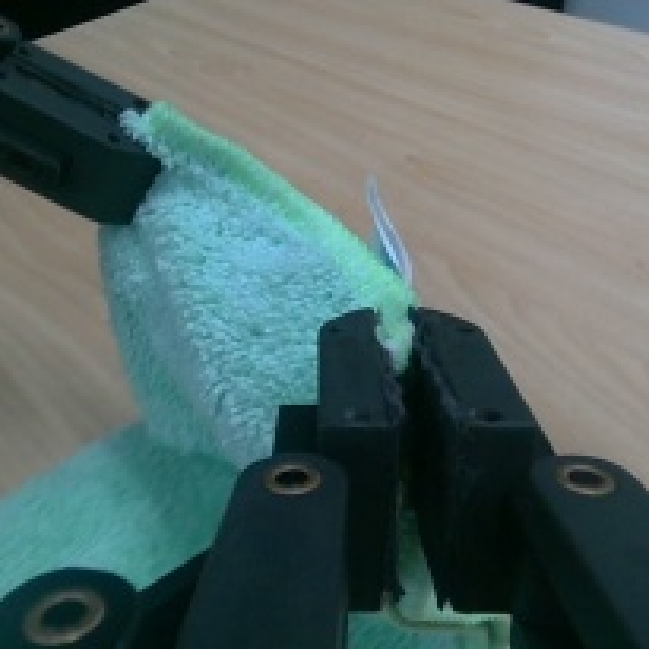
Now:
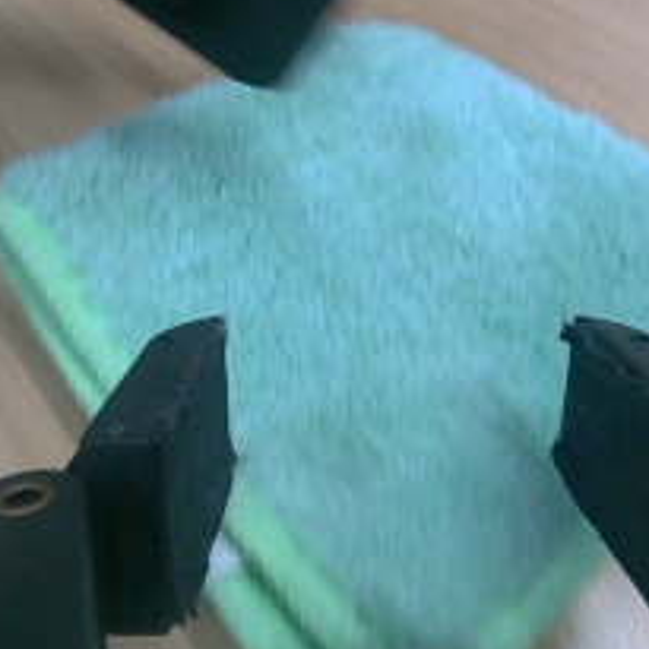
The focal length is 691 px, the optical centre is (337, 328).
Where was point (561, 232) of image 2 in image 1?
hidden
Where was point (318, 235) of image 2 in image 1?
hidden
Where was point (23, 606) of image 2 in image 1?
on the gripper
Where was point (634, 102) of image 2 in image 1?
hidden
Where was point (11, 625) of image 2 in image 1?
on the gripper
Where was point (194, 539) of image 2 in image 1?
on the gripper
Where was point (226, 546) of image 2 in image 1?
out of view
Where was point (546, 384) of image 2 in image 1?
out of view
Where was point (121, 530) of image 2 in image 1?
on the gripper
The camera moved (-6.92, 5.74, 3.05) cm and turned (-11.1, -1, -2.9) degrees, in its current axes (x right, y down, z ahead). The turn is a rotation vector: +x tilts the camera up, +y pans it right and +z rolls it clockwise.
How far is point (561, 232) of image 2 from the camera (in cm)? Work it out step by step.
Match in image 1: hidden, so can't triangulate
Depth by eye ≈ 13.3 cm
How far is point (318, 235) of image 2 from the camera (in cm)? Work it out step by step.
Match in image 1: hidden, so can't triangulate
Depth by eye ≈ 13.9 cm
